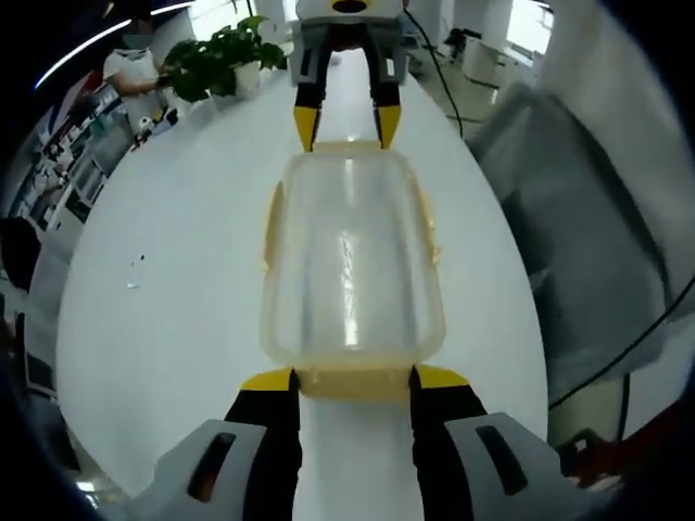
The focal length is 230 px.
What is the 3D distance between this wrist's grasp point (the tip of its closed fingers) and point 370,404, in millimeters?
109

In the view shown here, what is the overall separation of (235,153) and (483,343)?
50.4 centimetres

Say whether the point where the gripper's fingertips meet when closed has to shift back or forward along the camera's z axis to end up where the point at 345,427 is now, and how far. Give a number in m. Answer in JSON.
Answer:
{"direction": "forward", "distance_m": 0.054}

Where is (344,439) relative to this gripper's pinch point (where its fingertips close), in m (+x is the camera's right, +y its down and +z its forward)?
(-0.005, 0.121, 0.048)

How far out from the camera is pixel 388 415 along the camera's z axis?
0.18 metres

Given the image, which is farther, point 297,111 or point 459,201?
point 459,201

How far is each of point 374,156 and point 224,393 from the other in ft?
0.97

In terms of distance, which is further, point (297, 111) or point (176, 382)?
point (176, 382)

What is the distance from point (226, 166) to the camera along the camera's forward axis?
355 mm

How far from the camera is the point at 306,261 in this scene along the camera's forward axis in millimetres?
197

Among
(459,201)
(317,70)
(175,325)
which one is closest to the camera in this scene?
(317,70)

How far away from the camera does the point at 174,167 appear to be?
38.7 cm

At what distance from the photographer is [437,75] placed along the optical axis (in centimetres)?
239.3

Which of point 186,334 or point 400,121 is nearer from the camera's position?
point 186,334

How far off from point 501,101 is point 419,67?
11.377 feet

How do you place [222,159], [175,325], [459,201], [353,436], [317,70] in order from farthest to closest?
[222,159] > [459,201] > [175,325] > [353,436] > [317,70]

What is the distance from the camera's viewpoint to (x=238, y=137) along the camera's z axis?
15.84 inches

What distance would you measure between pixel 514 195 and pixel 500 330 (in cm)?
23.2

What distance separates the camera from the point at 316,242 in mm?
202

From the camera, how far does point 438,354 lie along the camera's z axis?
0.21 metres

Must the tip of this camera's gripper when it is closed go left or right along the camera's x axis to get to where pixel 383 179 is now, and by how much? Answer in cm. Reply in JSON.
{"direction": "right", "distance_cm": 3.3}

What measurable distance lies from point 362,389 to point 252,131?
0.51 m

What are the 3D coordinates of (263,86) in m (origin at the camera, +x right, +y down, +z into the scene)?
(-0.300, -0.584, 0.561)

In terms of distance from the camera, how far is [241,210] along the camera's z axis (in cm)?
30.1

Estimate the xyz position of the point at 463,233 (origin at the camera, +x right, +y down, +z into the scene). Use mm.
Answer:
(139, -34, 267)

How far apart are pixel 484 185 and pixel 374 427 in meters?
0.36

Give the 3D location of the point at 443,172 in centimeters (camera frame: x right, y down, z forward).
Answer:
(14.0, -13.7, 31.8)
